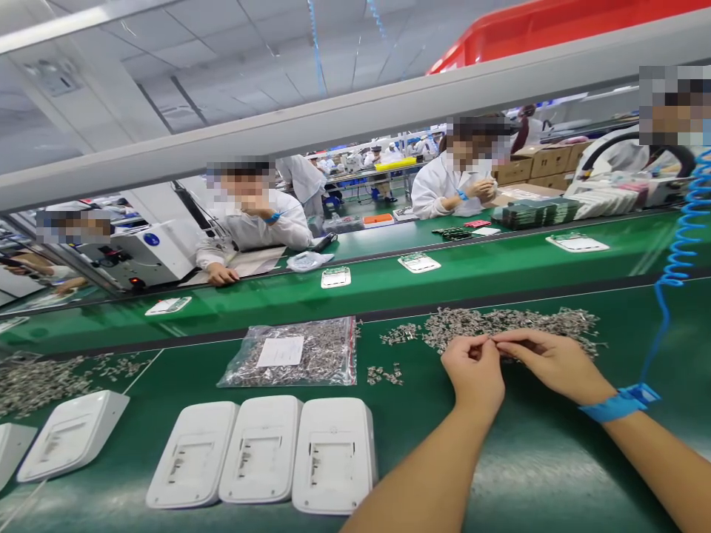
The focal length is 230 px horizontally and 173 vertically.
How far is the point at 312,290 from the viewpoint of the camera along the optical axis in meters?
1.257

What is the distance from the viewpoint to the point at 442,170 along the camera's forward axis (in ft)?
3.439

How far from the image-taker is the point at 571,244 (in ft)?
2.218

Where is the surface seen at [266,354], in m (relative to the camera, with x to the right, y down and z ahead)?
(-0.174, 0.225, 0.446)

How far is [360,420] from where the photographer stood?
30.0 cm

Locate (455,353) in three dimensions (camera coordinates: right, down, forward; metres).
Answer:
(0.136, 0.157, 0.321)

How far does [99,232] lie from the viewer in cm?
109.0

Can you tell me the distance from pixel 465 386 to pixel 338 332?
0.261 meters

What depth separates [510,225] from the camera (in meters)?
0.843

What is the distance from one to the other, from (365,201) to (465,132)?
12.951 feet

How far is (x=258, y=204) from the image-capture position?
36.59 inches

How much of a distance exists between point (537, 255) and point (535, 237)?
130 mm

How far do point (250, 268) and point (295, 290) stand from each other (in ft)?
1.161

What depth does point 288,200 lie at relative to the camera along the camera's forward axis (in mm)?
991

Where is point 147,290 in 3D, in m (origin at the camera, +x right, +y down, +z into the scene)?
(-0.879, 0.137, 0.960)

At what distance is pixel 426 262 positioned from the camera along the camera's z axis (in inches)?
27.96
